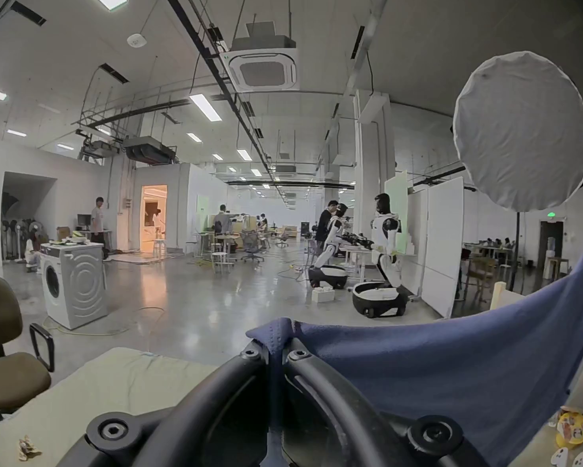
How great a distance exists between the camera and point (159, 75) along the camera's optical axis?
4366 mm

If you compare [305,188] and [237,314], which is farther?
[305,188]

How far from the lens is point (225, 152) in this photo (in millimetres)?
7307

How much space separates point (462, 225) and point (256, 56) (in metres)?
3.26

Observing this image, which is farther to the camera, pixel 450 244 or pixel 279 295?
pixel 279 295

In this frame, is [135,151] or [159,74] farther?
[135,151]

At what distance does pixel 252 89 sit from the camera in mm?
3074

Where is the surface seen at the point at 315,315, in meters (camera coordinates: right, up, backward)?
(0.317, -1.048, -2.752)

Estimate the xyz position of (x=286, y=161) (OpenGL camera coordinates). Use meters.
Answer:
(-0.142, 2.589, -7.857)

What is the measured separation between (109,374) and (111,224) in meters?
6.99

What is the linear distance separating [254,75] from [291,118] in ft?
15.70

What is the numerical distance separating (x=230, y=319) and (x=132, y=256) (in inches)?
191.78

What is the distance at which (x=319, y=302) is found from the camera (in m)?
3.23

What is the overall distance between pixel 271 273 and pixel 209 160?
4.79 m

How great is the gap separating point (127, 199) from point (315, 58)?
6922mm

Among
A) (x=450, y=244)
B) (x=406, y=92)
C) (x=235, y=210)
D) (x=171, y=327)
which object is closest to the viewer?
(x=171, y=327)

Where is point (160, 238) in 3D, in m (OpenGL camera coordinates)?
(-4.143, -0.121, -6.362)

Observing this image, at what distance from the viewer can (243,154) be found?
710.2cm

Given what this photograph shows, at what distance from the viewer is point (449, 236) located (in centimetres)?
245.4

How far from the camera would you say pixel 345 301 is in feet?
10.61

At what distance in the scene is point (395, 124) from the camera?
6.22 m

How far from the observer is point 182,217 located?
252.76 inches

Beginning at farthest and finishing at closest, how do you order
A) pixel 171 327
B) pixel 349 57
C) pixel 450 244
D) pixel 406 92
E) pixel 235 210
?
pixel 235 210 → pixel 406 92 → pixel 349 57 → pixel 450 244 → pixel 171 327
